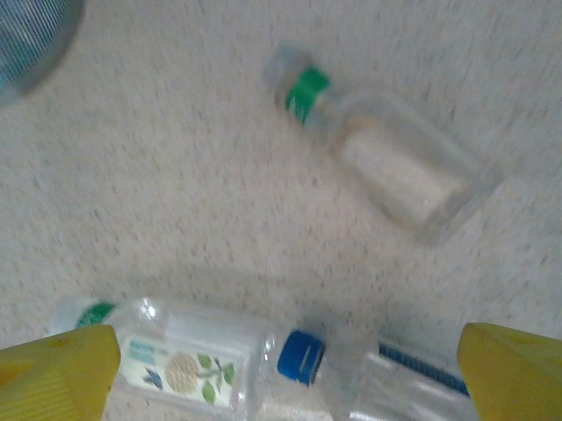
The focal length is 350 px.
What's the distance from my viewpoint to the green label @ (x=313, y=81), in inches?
8.5 inches

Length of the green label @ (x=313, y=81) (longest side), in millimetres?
31 millimetres

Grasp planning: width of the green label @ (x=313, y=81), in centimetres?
1.6 centimetres

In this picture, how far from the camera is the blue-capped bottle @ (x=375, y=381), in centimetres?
23.8 centimetres

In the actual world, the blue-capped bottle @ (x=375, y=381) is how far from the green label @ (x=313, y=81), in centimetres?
20.7 centimetres

